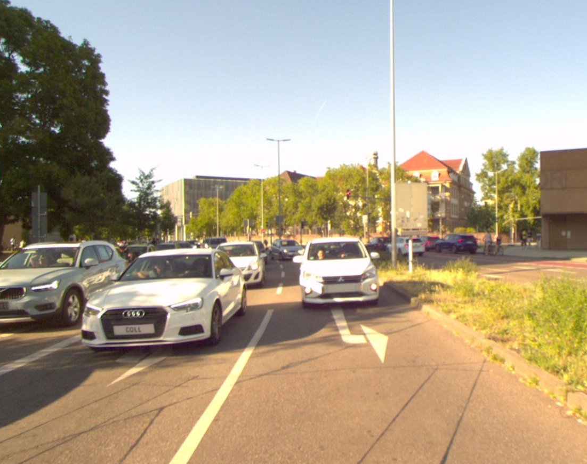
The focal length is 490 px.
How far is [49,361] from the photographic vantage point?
24.4ft

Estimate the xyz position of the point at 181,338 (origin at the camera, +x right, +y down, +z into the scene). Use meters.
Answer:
(-1.38, 1.38, 6.42)

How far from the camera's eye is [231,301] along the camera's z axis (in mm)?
8618

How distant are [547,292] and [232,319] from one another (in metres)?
5.70

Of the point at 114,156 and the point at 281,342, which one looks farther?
the point at 114,156

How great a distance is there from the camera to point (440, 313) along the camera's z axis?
871 centimetres

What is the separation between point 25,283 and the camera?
9309mm

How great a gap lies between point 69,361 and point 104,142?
3591 cm

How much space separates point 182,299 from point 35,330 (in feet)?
16.4

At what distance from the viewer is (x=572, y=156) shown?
110ft

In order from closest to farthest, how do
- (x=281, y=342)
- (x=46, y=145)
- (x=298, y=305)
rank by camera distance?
(x=281, y=342)
(x=298, y=305)
(x=46, y=145)

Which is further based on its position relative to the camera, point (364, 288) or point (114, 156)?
point (114, 156)

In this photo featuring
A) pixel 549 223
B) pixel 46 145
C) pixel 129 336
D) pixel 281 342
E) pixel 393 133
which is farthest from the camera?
pixel 549 223

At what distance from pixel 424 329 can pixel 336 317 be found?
7.30 feet

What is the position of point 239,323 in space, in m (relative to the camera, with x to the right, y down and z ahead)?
(-0.96, 1.78, 9.57)

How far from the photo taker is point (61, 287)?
9593 mm

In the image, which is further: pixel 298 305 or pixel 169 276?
pixel 298 305

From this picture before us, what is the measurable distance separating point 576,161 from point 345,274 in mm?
31345

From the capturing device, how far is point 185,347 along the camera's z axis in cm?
662

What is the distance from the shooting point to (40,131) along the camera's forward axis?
109ft

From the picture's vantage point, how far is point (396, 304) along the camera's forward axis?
35.8ft

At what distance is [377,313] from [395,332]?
1.96 m

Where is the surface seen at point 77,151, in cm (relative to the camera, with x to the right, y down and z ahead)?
(-1488, -564, 3665)
